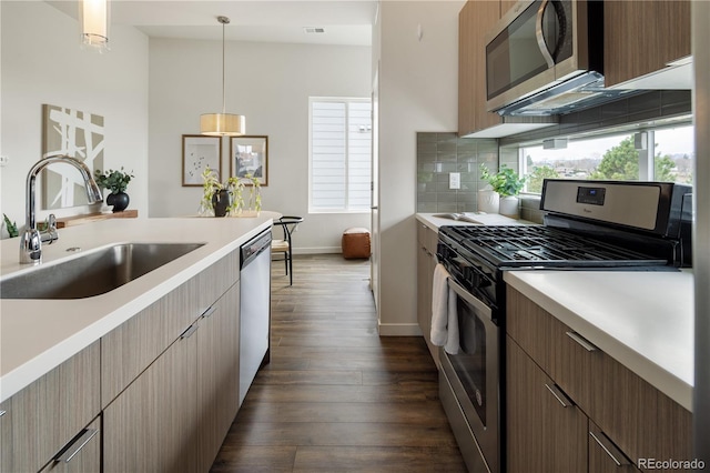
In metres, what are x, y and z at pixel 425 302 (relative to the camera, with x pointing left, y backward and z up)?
(-0.45, -2.88, -0.42)

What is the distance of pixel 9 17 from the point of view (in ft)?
13.2

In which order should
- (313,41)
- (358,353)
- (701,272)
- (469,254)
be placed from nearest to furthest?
(701,272) < (469,254) < (358,353) < (313,41)

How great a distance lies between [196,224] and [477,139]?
2.02 m

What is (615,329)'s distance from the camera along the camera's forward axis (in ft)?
2.50

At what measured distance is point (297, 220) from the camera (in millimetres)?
5168

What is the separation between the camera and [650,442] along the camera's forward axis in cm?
67

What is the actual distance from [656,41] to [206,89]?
6.36 meters

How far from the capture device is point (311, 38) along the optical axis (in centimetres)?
634

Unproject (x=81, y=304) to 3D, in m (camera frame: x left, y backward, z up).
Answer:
(0.53, -0.87, -0.13)

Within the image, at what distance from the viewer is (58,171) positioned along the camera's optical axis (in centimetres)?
475

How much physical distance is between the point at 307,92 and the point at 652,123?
219 inches

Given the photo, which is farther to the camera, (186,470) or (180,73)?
(180,73)

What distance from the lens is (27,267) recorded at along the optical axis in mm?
1240

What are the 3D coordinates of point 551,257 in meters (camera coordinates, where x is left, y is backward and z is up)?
(-0.60, -1.36, -0.06)

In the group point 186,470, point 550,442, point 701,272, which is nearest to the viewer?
point 701,272

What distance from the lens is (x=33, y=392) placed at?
0.64 meters

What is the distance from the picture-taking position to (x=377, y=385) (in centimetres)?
242

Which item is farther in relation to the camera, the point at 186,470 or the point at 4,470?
the point at 186,470

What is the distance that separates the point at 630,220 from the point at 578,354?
877 millimetres

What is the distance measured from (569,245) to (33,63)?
5.01 metres

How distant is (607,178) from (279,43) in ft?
18.6
